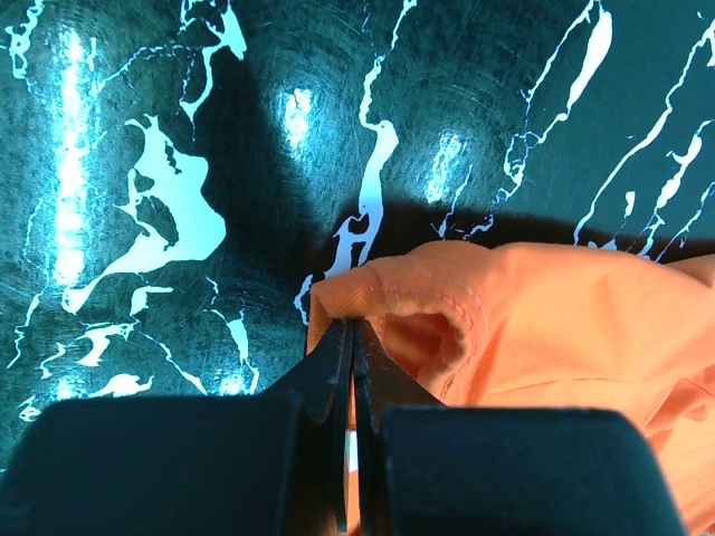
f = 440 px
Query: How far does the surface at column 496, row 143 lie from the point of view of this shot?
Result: 136 millimetres
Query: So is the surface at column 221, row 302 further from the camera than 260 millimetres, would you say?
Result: no
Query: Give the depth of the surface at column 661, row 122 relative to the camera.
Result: 153 millimetres
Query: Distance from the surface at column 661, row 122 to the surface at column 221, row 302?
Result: 163 millimetres
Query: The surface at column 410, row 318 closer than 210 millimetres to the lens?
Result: yes
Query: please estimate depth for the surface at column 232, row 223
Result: 121 millimetres
